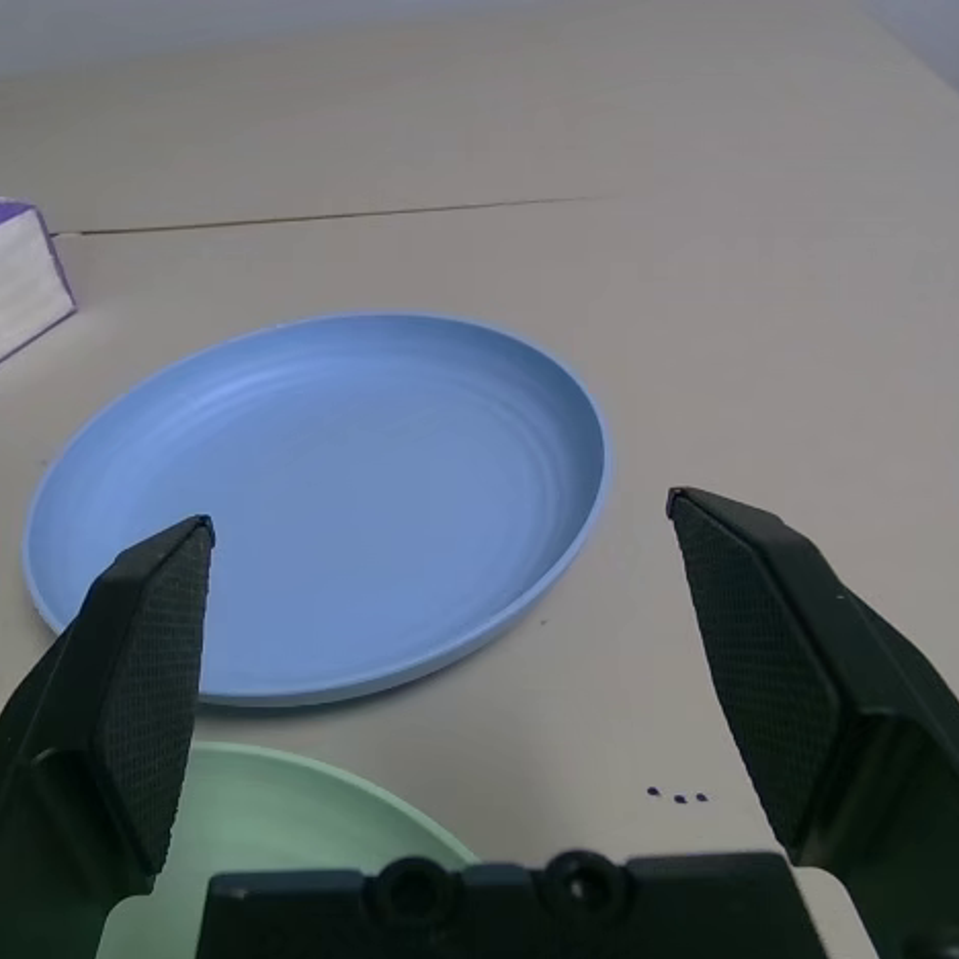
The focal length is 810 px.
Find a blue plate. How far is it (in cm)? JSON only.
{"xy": [398, 472], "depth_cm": 29.7}
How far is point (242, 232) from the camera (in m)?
0.525
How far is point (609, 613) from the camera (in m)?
0.242
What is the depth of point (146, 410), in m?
0.318
